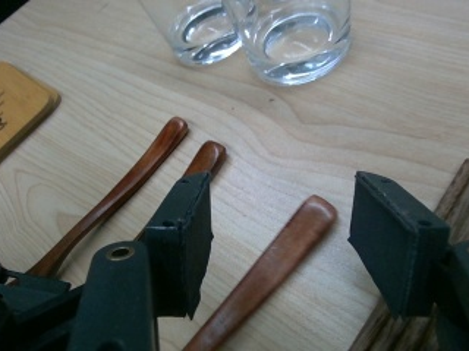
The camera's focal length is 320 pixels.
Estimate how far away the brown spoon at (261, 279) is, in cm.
13.0
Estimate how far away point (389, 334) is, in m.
0.110
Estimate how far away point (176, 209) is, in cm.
7.6
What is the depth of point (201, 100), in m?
0.208
